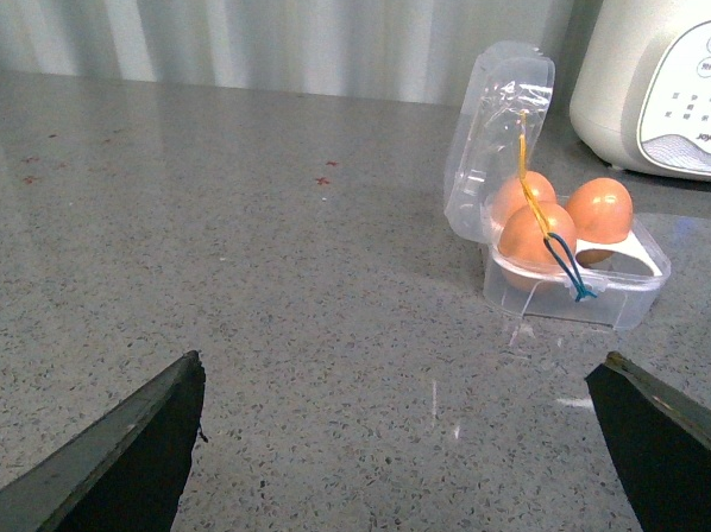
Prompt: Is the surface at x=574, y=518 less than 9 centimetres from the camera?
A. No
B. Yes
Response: A

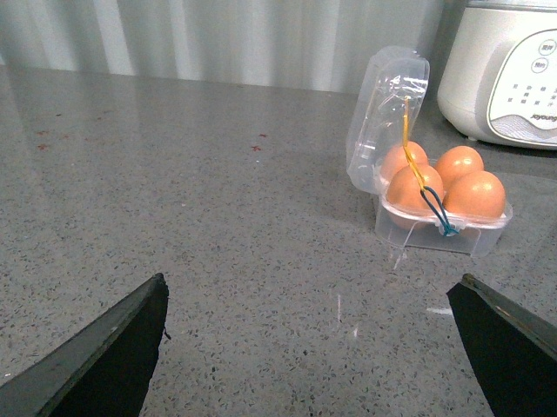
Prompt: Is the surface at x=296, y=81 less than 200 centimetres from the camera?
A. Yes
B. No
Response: A

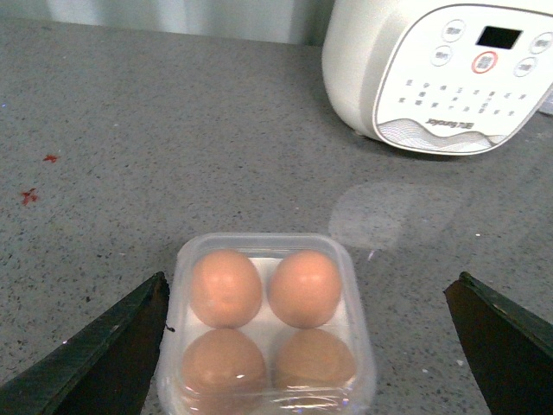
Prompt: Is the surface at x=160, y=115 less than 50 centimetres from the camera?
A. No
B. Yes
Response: B

